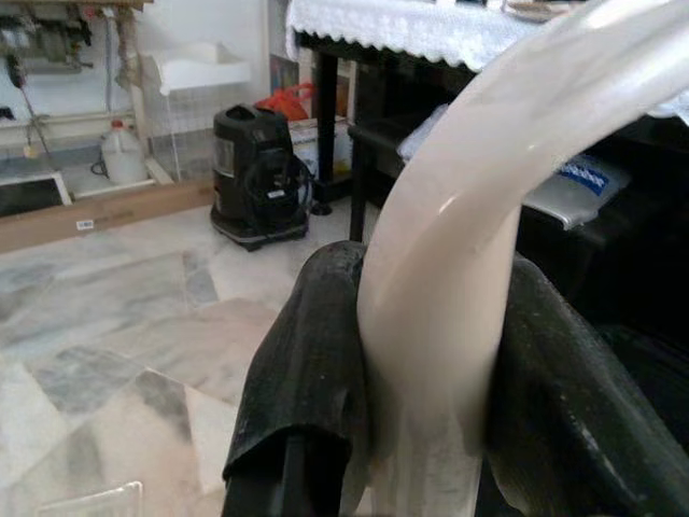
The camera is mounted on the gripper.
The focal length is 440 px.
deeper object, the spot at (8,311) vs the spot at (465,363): The spot at (8,311)
